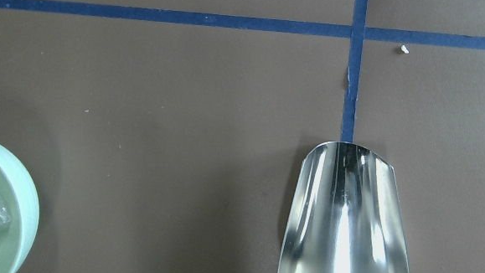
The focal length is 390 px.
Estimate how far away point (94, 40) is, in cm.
32.0
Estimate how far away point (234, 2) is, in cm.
31.7
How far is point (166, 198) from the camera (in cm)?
32.3
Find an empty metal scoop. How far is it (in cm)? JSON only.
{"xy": [345, 234], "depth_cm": 29.9}
